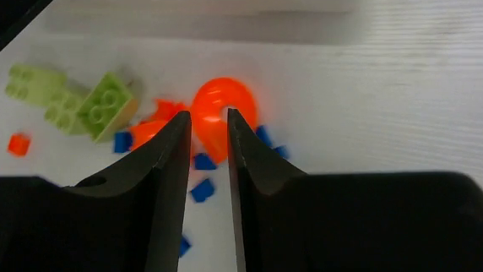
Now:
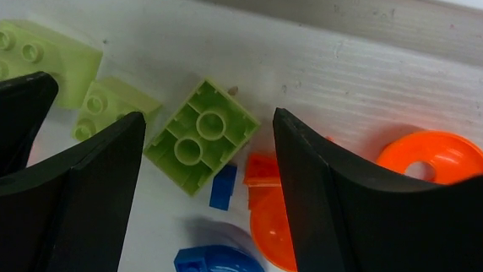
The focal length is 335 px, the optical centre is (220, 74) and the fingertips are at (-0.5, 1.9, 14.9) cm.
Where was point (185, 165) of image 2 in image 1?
[93, 124]
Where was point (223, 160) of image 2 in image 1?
[112, 118]
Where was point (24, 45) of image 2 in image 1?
[22, 73]
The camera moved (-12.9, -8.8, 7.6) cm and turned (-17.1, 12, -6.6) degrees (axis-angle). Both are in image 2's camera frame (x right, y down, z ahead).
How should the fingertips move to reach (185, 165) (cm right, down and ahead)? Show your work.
Match in image 1: (93, 124)
Lens distortion: small
Corrected for the turn = (93, 124) rotated by (17.1, -12, 6.6) degrees = (3, 2)
Parallax in x = 3 - 185 = -182 px
Pixels from centre = 3 - 220 = -217 px
Depth = (focal length × move right - pixels from centre × move ahead) / parallax = (335 × (-12.9) - (-217) × 7.6) / (-182) = (-4321.5 - (-1649.2)) / (-182) = -2672.3 / (-182) = 14.7 cm
Right of the camera = (x - centre x) × depth / focal length = (185 - 220) × 14.7 / 335 = -1.5 cm
Down from the camera = (y - centre y) × depth / focal length = (165 - 74) × 14.7 / 335 = 4.0 cm
From the fingertips = (right, down, depth) - fingertips = (-1.5, 4.0, 14.7) - (-0.5, 1.9, 14.9) = (-1.0, 2.1, -0.2) cm
Would the fingertips close on that exact spot? maybe
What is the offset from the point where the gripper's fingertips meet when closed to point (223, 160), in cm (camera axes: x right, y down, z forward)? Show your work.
Match in image 1: (112, 118)
Lens distortion: small
Corrected for the turn = (112, 118) rotated by (17.1, -12, 6.6) degrees = (27, -2)
Parallax in x = 27 - 223 = -196 px
Pixels from centre = 27 - 220 = -193 px
Depth = (focal length × move right - pixels from centre × move ahead) / parallax = (335 × (-12.9) - (-193) × 7.6) / (-196) = (-4321.5 - (-1466.8)) / (-196) = -2854.7 / (-196) = 14.6 cm
Right of the camera = (x - centre x) × depth / focal length = (223 - 220) × 14.6 / 335 = 0.1 cm
Down from the camera = (y - centre y) × depth / focal length = (160 - 74) × 14.6 / 335 = 3.7 cm
From the fingertips = (right, down, depth) - fingertips = (0.1, 3.7, 14.6) - (-0.5, 1.9, 14.9) = (0.6, 1.8, -0.3) cm
Would the fingertips close on that exact spot? yes
